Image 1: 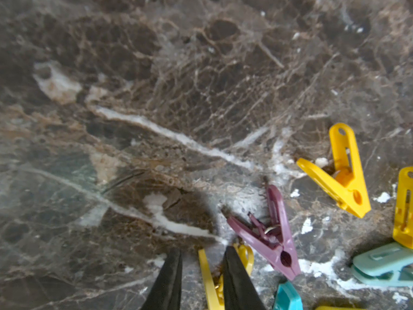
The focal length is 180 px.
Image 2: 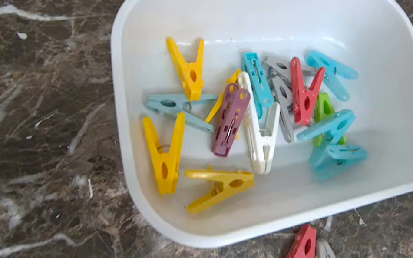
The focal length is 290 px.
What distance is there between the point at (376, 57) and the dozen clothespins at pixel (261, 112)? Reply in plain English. About 13.1 cm apart.
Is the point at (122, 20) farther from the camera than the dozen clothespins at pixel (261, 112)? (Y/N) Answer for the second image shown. N.
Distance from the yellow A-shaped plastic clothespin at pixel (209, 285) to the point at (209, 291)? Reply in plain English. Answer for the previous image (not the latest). Looks like 0.3 cm.
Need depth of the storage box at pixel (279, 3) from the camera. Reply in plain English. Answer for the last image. Roughly 23.0 cm from the viewpoint.
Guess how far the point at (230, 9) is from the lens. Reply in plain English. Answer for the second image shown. Somewhere near 22.8 cm.
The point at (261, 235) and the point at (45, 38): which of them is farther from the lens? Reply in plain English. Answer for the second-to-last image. The point at (261, 235), it's more distant.
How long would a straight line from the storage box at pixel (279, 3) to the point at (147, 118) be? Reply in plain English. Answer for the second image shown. I'd say 13.5 cm.
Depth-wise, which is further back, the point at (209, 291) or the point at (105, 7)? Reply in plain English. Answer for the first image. The farther one is the point at (209, 291).
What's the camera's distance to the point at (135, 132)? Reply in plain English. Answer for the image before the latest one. Around 8.3 cm.
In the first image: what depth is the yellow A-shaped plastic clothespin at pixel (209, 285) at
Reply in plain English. Estimated at 9.8 cm.
